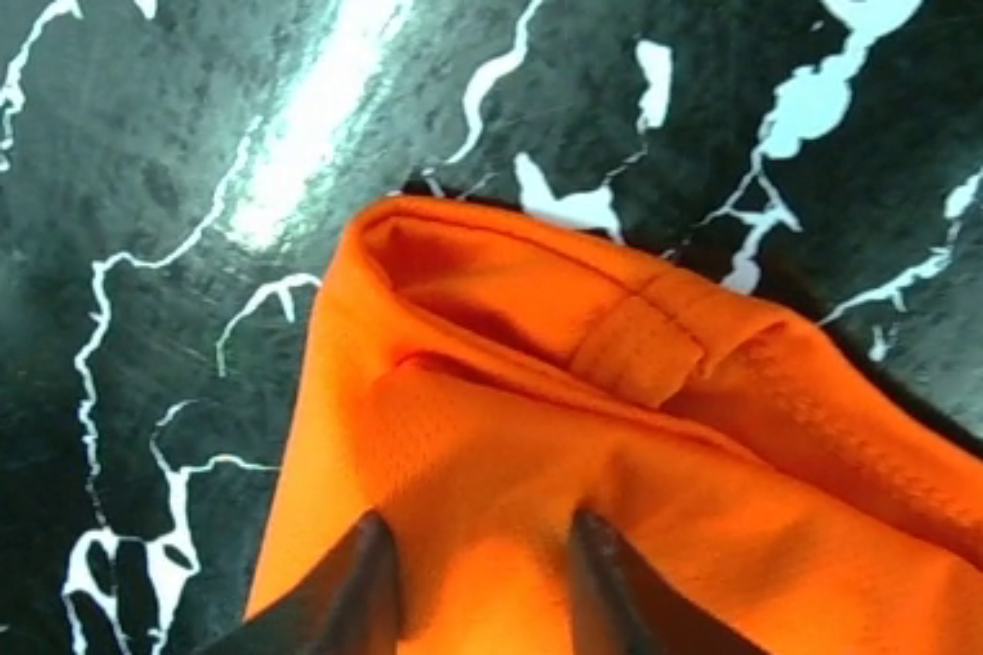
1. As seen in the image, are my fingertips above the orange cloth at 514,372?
no
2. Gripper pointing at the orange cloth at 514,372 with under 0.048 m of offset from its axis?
yes
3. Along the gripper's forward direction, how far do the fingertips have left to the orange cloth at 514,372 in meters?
0.014
